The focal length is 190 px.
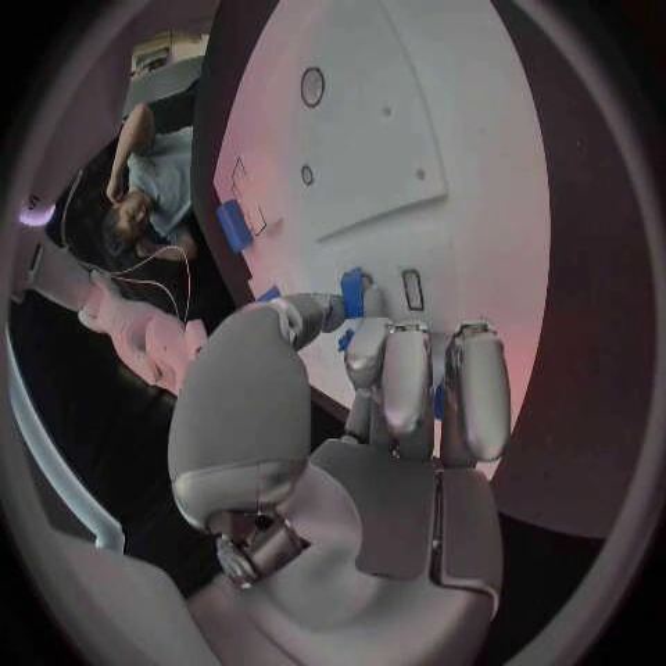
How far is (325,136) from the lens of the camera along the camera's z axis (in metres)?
0.094

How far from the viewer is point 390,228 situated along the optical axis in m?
0.108

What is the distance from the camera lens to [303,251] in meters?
0.178

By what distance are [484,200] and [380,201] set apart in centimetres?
5.6

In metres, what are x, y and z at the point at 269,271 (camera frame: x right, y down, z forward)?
(-0.092, -0.069, 0.249)

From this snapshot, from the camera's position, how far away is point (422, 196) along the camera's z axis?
79 mm

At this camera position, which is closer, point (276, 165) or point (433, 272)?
point (433, 272)

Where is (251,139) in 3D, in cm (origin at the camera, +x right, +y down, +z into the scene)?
(-8.3, -15.3, 13.7)

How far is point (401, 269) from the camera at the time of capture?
0.111 metres

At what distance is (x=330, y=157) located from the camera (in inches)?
3.96

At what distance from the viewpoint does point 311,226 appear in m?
0.145

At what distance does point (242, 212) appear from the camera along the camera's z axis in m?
0.219

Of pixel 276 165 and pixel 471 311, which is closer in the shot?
pixel 471 311

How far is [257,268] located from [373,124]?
0.250 m

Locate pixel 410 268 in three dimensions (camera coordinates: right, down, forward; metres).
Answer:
(0.045, -0.031, 0.106)

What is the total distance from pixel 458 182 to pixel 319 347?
0.779ft

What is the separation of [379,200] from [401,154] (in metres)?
0.025

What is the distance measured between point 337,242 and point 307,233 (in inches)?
1.38

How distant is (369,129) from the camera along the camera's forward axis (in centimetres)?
7.7

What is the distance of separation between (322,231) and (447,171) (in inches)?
3.77
